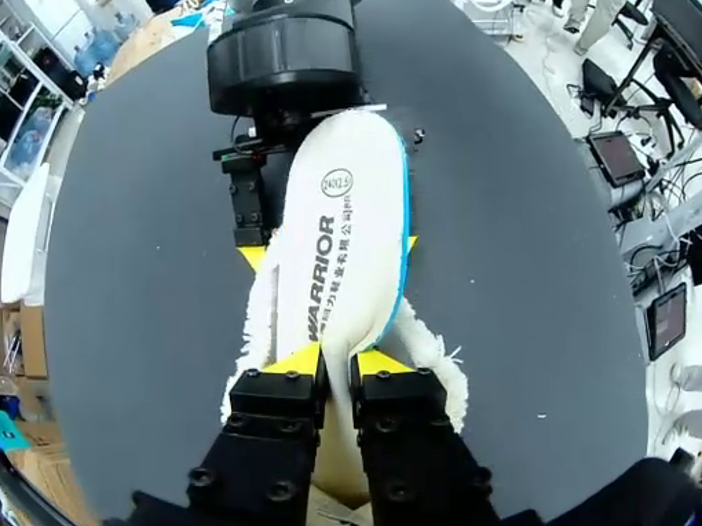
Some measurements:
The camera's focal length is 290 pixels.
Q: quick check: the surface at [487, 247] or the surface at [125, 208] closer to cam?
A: The surface at [487, 247] is the nearer one.
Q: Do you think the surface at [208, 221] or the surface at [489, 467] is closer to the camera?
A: It looks like the surface at [489, 467] is nearer.
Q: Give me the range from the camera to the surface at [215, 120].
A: I'd say 259 mm.
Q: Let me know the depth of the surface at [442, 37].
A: Somewhere near 258 mm.
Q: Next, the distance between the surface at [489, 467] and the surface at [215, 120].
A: I'd say 407 mm.
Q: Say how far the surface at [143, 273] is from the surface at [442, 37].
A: Just about 417 mm.
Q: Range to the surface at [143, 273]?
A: Roughly 226 mm from the viewpoint.
